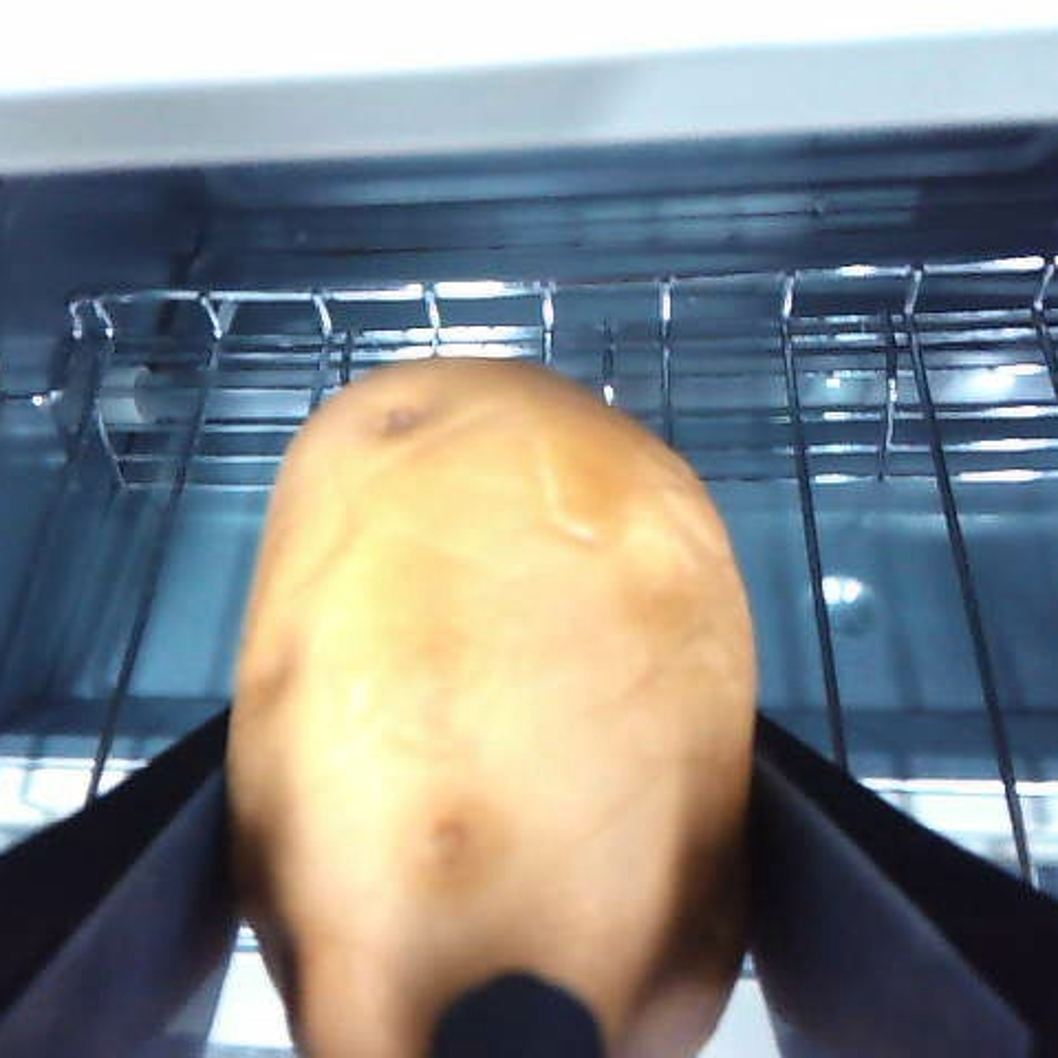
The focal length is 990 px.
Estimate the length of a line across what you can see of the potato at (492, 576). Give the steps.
True size ≈ 5.8 cm
Edge pixels: (492, 362), (492, 975)
Size in pixels = 975 − 362 = 613 px
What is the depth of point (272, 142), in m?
0.06
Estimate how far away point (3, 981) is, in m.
0.07
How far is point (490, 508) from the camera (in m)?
0.09
